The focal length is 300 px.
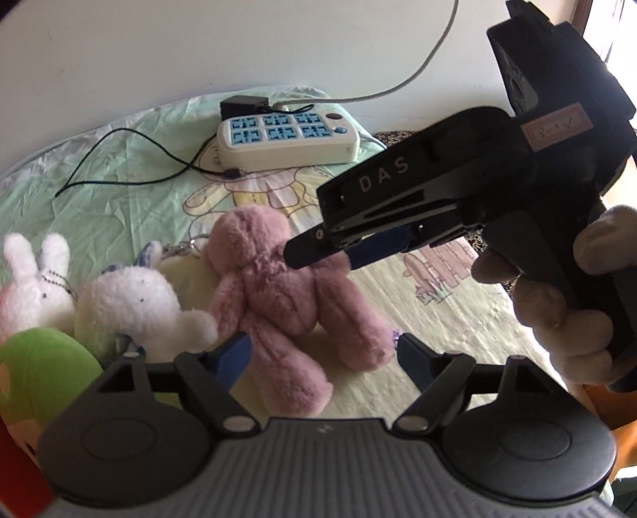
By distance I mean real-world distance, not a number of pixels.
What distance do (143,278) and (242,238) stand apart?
0.070m

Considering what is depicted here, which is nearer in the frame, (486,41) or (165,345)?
(165,345)

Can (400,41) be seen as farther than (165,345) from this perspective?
Yes

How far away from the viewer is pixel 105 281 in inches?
5.25

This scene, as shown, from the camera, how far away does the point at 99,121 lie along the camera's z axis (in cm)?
36.3

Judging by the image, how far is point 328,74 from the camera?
50.9cm

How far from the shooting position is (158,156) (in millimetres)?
323

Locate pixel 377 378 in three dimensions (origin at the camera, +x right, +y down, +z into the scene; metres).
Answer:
(0.034, 0.078, 0.191)

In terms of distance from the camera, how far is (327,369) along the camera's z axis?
0.192 m

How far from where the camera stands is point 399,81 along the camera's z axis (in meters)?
0.577

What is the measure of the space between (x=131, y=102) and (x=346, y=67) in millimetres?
424

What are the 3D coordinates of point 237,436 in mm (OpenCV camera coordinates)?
(-20, 38, 56)

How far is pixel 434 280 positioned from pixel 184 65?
1.666 feet

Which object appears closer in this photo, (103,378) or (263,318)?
(103,378)

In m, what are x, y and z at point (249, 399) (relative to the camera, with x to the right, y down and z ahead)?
(-0.050, 0.086, 0.172)

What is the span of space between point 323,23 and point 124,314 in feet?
1.853

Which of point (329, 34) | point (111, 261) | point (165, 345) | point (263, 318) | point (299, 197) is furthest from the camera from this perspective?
point (329, 34)

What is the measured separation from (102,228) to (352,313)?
0.881ft

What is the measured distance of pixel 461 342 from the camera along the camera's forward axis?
215mm

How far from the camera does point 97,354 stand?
0.119m

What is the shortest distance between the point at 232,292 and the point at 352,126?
26.7cm

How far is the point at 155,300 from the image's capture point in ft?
0.463

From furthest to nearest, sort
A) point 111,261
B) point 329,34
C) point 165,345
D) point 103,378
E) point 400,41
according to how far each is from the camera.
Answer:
point 400,41 → point 329,34 → point 111,261 → point 165,345 → point 103,378
